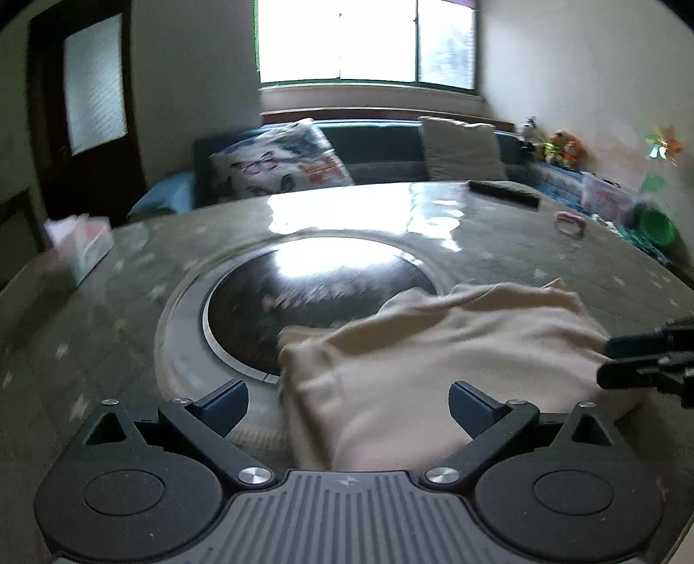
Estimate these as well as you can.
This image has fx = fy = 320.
**Find the distance between pixel [531, 91] and the camera. Answer in cm. A rough figure will do.**
188 cm

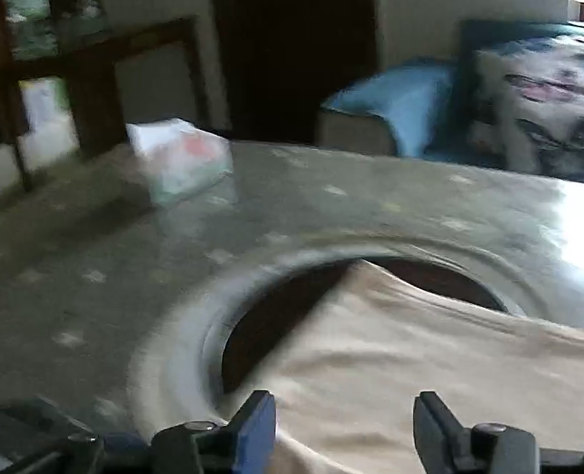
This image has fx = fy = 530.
**Find the distance between pixel [124, 321] and the camera. Answer in cm. A rough figure will do.**
44 cm

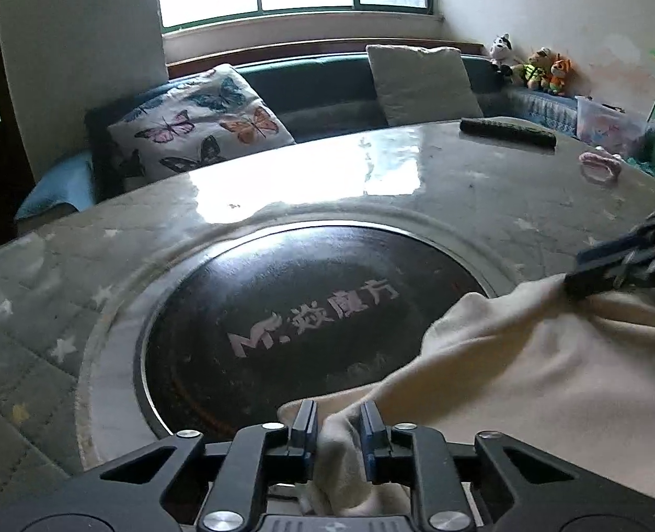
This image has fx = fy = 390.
**Find the distance between pixel [573, 58] and the camera. Answer in cm. A rough figure will do.**
170 cm

